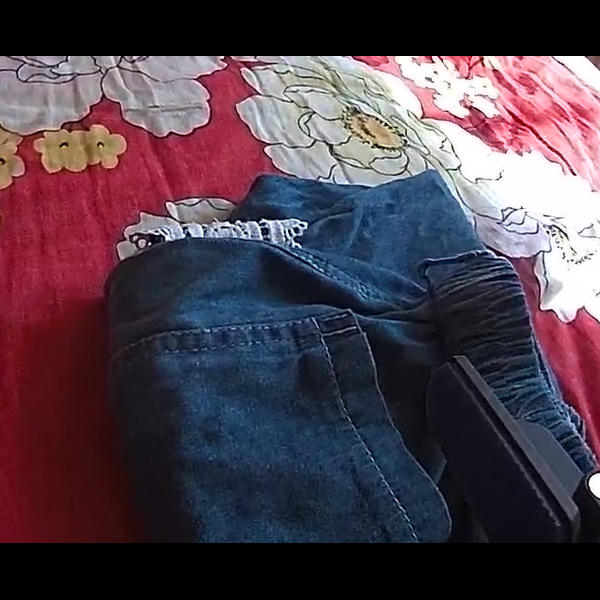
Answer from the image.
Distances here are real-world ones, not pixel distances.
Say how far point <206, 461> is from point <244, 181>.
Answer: 15.6 centimetres
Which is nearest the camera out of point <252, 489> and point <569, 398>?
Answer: Point <252, 489>
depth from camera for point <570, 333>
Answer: 29.3 centimetres
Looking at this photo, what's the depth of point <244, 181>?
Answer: 27.4 centimetres
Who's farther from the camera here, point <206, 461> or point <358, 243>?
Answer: Point <358, 243>
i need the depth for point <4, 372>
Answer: 18.4 centimetres
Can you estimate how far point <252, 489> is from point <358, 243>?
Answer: 12.4 centimetres
